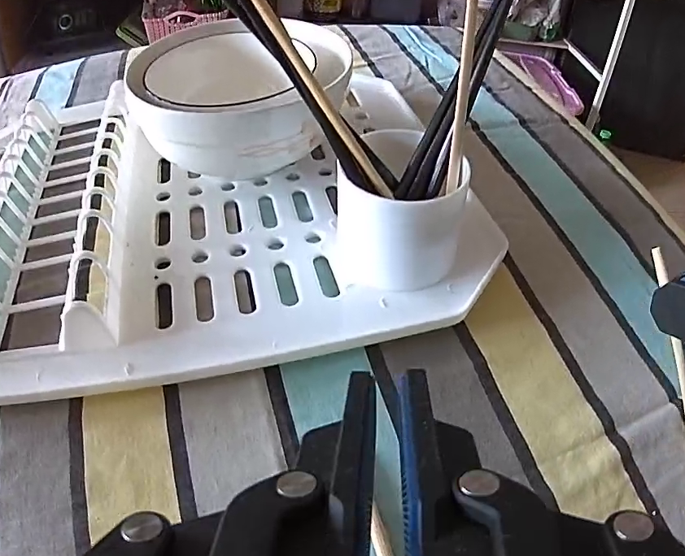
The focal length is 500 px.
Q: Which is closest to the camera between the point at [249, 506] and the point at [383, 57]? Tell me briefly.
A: The point at [249, 506] is in front.
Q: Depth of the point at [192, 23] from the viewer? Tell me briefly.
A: Roughly 1.077 m.
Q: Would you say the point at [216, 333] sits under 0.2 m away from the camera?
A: Nope
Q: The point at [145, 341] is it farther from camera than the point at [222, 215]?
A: Nope
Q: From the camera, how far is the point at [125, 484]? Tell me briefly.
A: Looks like 0.197 m.
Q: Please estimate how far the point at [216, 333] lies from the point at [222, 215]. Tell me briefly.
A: ~0.095 m
